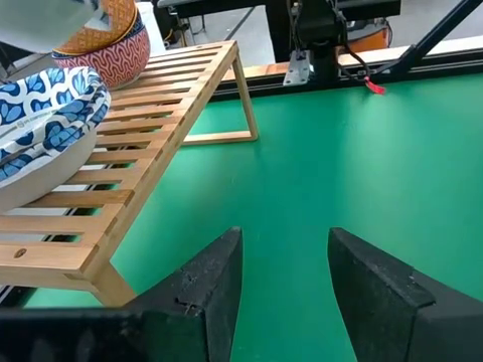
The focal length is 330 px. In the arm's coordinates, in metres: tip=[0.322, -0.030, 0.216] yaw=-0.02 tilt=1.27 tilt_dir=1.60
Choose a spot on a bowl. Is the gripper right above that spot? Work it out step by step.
Bowl: at (1, 131)
Where the gripper would land: below the picture
Offset right in the picture: about -0.237 m
Offset up in the picture: about 0.173 m
Picture right, in the arm's axes = (cos(yaw), sin(yaw)) = (cos(-0.02), sin(-0.02)) = (1.000, -0.020)
Picture up, in the arm's axes = (-sin(yaw), cos(yaw)) = (0.020, 1.000)
Move = offset right * picture right + offset up * picture up = -0.237 * (1.000, -0.020) + 0.173 * (0.020, 1.000) = (-0.234, 0.178) m
Target = tip + move = (0.322, -0.030) + (-0.234, 0.178) = (0.088, 0.148) m
Distance to move = sqrt((-0.234)^2 + 0.178^2) = 0.294 m
Lined up (within 0.02 m)? 0.294 >= 0.02, so no
